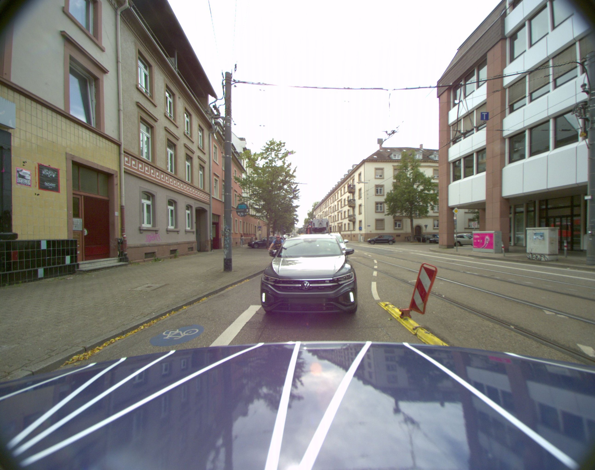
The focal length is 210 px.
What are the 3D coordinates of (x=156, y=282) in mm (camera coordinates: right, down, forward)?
(-4704, 1505, 6913)

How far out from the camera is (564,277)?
779 cm

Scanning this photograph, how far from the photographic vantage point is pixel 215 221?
21.5 meters

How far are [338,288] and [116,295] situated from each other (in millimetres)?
5834

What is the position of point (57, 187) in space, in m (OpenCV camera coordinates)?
(-7.39, -1.54, 6.42)

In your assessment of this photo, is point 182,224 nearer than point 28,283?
No

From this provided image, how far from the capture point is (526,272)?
8.84 metres

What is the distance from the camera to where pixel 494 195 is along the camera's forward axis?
1475cm

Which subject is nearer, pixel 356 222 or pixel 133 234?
pixel 133 234

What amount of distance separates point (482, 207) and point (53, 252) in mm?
26576

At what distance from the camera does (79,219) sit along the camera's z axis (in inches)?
331

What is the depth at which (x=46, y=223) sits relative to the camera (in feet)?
20.1

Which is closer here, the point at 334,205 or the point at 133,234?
the point at 133,234

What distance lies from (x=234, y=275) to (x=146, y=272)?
11.7 feet

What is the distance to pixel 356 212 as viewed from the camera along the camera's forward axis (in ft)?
146

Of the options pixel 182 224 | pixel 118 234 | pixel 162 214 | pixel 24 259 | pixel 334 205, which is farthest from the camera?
pixel 334 205

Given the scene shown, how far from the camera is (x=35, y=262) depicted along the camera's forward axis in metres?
5.73

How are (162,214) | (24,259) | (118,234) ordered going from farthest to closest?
(162,214) → (118,234) → (24,259)

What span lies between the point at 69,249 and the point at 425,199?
36673 mm

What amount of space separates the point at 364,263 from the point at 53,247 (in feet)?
40.3

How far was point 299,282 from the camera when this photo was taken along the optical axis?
11.7ft

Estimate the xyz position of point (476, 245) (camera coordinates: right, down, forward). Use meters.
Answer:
(13.18, 0.59, 15.53)

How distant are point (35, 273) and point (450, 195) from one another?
996 inches
